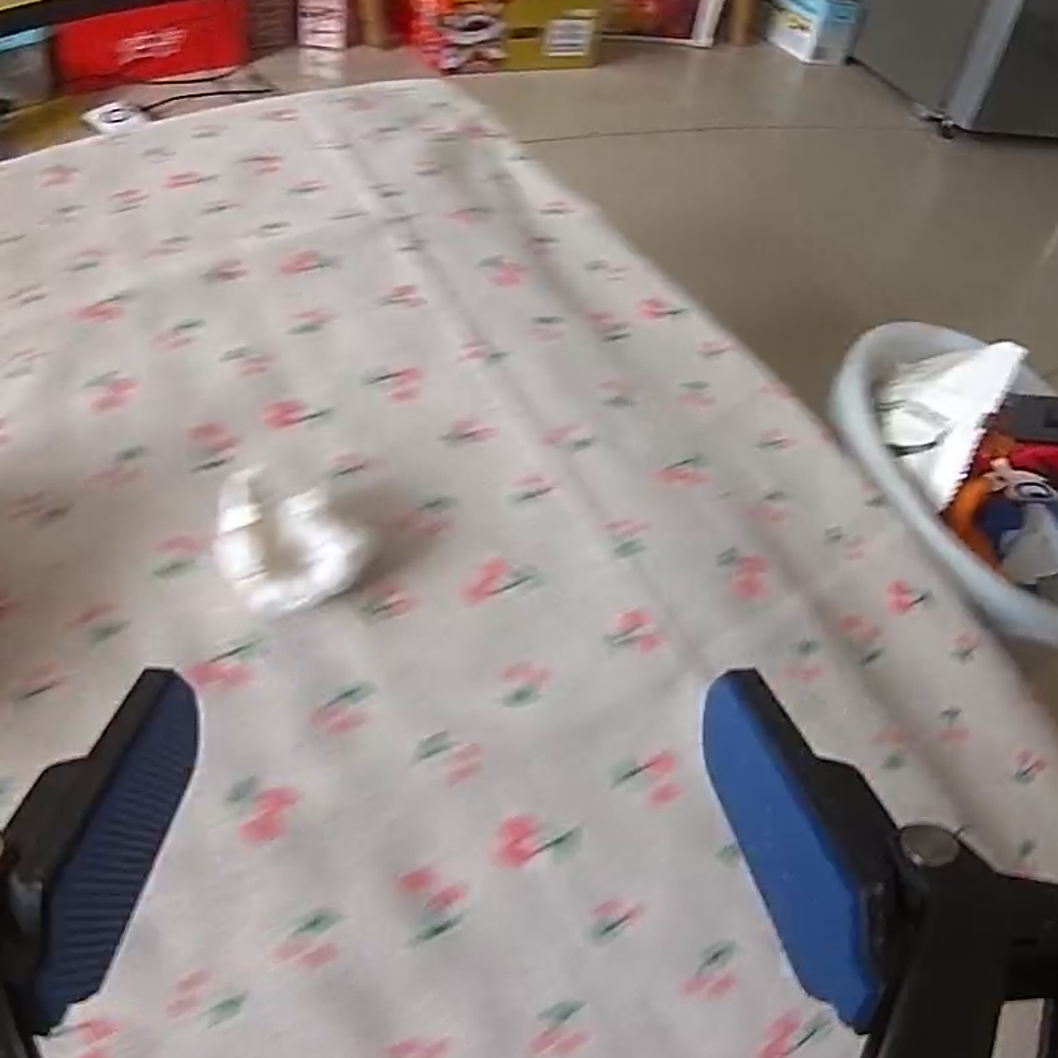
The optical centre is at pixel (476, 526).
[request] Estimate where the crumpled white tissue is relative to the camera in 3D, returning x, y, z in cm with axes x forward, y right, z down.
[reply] (21.6, -4.2, 1.9)
